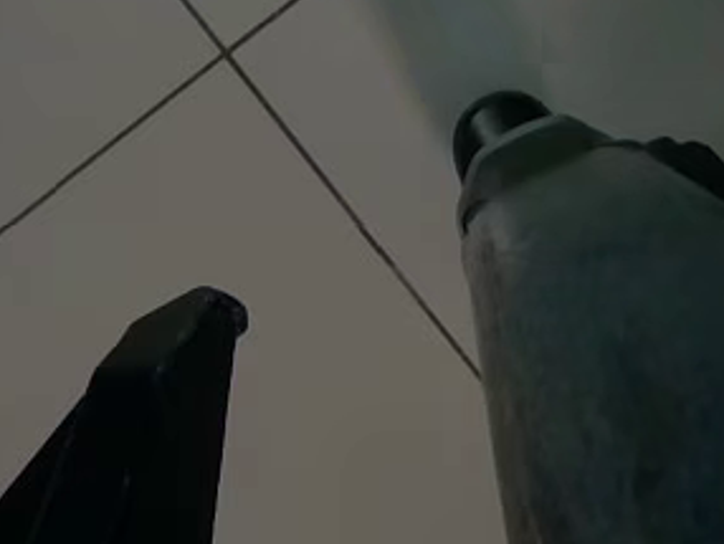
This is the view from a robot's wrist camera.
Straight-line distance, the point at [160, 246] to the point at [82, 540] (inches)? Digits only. 22.6
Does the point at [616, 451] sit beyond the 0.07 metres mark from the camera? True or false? true
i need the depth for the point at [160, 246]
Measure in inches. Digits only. 25.2
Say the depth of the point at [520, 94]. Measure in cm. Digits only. 60.1
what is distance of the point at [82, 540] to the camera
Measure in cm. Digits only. 7.5
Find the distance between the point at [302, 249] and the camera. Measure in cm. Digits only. 63.6
